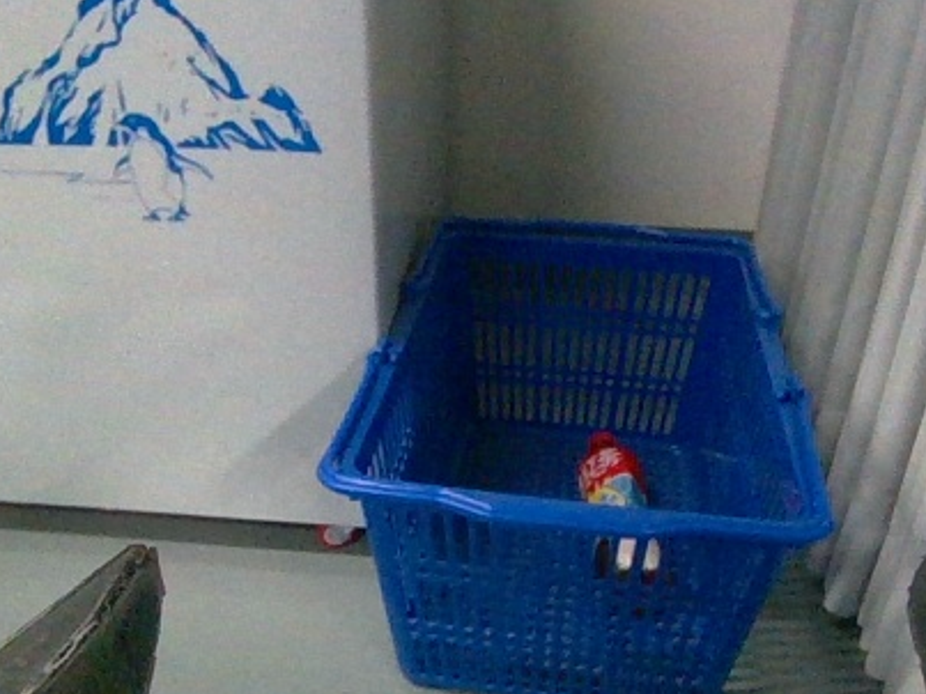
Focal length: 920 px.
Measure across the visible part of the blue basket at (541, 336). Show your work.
Physical size ≈ 33.5 cm
Edges: (334, 441), (824, 489)
Size in the image = √((824 - 334)² + (489 - 441)²) = 492 px
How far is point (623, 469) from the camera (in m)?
0.874
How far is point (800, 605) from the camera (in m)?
0.837
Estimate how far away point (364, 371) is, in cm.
77.0
